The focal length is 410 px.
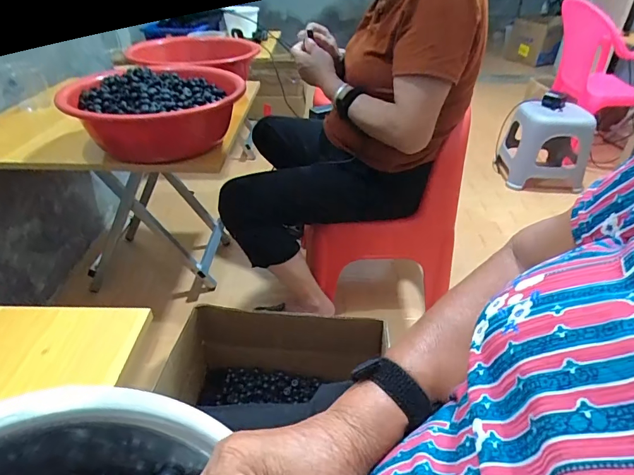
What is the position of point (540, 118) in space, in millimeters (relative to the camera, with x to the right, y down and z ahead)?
(979, -522, 1786)

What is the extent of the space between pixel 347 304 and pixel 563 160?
1461 millimetres

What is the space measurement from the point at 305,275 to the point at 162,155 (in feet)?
1.351

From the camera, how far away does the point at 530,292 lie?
199 mm

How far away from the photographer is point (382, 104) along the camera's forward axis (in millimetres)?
774

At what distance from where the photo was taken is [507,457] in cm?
16.3

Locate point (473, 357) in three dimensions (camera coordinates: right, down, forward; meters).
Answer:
(0.079, 0.060, 0.204)

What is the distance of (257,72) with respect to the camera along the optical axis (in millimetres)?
1772

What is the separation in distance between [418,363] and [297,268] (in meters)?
0.664

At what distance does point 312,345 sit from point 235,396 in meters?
0.181

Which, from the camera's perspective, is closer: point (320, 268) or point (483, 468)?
point (483, 468)

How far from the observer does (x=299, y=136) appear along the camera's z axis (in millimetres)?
1078

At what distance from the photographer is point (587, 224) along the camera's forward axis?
252 millimetres

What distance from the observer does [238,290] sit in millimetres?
1227

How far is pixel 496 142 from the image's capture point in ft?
6.245

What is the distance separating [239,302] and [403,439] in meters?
0.996

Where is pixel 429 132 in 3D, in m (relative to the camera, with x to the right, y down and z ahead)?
(0.222, -0.207, 0.801)

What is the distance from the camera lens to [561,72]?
1978 millimetres

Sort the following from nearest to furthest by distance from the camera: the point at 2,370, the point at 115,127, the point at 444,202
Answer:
the point at 2,370 < the point at 115,127 < the point at 444,202

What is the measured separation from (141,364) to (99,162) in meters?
0.526

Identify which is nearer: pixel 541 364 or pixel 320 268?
pixel 541 364

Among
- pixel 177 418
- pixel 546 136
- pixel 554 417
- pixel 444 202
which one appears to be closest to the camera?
pixel 554 417

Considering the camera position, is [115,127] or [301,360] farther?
[301,360]
